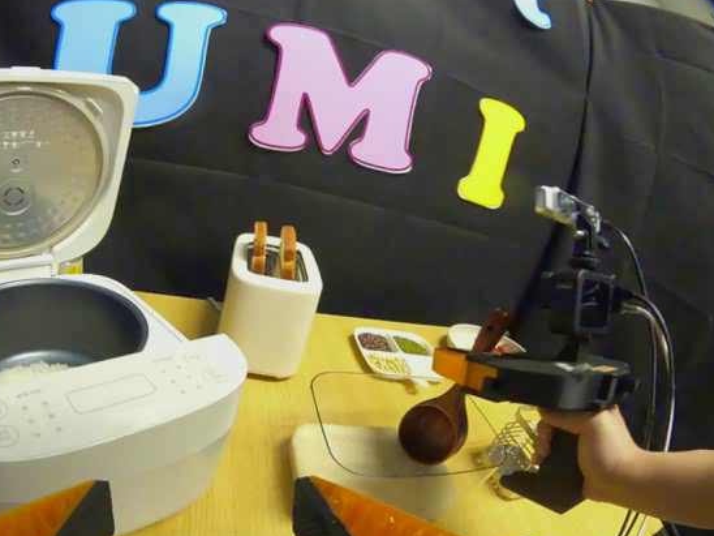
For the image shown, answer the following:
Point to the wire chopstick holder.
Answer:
[510,454]

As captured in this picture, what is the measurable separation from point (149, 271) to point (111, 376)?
0.569 meters

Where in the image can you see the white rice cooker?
[86, 427]

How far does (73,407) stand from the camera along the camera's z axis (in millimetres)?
172

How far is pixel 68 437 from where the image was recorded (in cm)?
15.5

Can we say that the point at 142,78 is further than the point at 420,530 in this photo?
Yes

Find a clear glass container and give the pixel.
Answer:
(392, 421)

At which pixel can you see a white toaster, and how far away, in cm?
(271, 309), 51.4 cm

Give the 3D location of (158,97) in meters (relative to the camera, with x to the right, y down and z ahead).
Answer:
(-0.321, -0.356, 0.624)

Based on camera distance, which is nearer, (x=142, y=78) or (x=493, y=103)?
(x=142, y=78)

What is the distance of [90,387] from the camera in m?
0.190

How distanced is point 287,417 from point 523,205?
834mm

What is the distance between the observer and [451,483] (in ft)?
1.418

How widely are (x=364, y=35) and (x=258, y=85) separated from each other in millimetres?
259

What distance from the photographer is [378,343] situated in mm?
746

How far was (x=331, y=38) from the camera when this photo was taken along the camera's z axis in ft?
2.324

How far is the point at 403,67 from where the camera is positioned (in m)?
0.780

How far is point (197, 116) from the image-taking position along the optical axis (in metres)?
0.666

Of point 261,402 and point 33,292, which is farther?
point 261,402

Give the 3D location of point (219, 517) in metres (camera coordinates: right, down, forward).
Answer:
(-0.104, 0.258, 0.302)

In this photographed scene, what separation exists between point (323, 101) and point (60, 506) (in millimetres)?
796
